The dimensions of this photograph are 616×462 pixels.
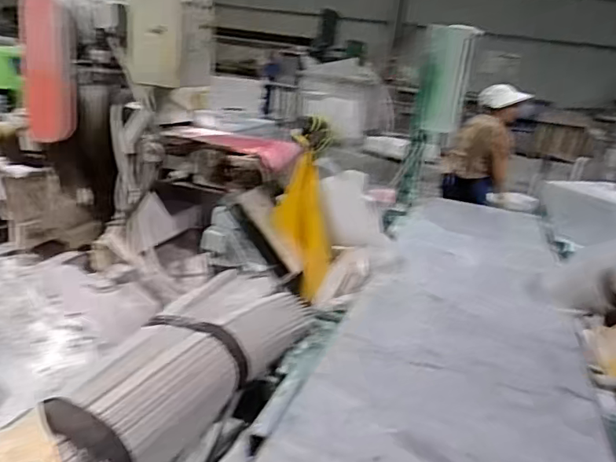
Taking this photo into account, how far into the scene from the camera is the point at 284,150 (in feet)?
9.17

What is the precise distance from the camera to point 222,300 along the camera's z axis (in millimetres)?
1432

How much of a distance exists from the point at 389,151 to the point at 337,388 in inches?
73.10

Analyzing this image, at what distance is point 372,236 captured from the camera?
1.80 metres

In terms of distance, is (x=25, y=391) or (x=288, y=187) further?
(x=25, y=391)

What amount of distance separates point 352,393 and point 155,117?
82.00 inches

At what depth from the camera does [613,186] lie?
231.7 cm

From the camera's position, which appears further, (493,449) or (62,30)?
(62,30)

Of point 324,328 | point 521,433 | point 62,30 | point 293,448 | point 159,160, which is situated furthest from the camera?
point 159,160

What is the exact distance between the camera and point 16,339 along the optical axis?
242.4 centimetres

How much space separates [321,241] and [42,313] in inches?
65.87

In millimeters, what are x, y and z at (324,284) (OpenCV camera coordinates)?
(51, 164, 1714)

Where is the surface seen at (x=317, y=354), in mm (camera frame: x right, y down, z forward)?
(20, 272, 1236)

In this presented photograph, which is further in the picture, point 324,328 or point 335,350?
point 324,328

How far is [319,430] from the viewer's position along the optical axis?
1.01 meters

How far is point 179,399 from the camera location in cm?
128.0

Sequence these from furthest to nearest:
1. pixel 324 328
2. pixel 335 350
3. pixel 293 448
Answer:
pixel 324 328 > pixel 335 350 > pixel 293 448

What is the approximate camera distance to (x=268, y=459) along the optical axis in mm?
894

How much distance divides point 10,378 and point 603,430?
191.5 cm

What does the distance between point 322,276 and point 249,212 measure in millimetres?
298

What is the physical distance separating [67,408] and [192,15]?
6.546 ft

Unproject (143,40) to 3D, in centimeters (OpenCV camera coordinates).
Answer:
(-74.9, -86.6, 255.8)

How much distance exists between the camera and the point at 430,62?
2411 mm
